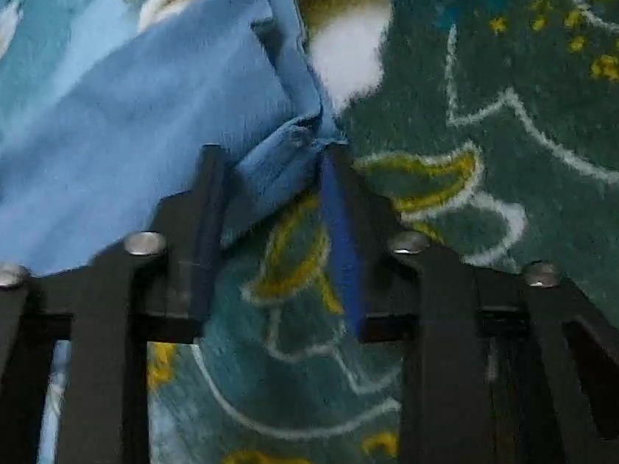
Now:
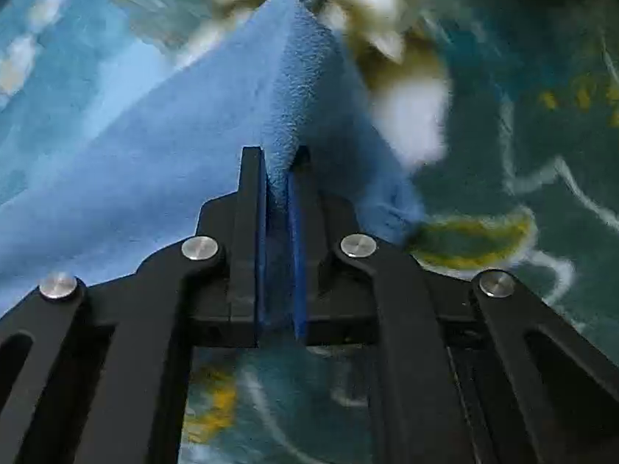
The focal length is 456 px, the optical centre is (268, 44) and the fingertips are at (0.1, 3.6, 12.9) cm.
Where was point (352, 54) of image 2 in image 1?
out of view
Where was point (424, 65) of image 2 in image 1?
out of view
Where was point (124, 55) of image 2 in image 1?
[94, 11]
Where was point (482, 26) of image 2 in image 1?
out of view
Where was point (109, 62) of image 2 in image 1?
[80, 19]
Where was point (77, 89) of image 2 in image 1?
[52, 49]
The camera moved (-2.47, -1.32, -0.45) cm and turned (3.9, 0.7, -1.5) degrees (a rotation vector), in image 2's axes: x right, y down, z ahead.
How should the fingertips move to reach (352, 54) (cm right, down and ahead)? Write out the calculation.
Same point in image 1: out of view, so can't triangulate
Estimated depth ≈ 18.3 cm
Right of the camera = (x - centre x) × depth / focal length = (352 - 268) × 18.3 / 456 = 3.4 cm
Down from the camera = (y - centre y) × depth / focal length = (54 - 44) × 18.3 / 456 = 0.4 cm
Offset = (right, down, depth) - fingertips = (3.4, 0.4, 18.3) - (0.1, 3.6, 12.9) = (3.3, -3.2, 5.4) cm
Between the fingers? no
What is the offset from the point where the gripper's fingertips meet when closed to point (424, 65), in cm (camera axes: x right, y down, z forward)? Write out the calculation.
Same point in image 1: out of view, so can't triangulate
Estimated depth ≈ 16.0 cm
Right of the camera ≈ 5.7 cm
Down from the camera ≈ 0.8 cm
Offset = (right, down, depth) - fingertips = (5.7, 0.8, 16.0) - (0.1, 3.6, 12.9) = (5.6, -2.8, 3.1) cm
Between the fingers? no
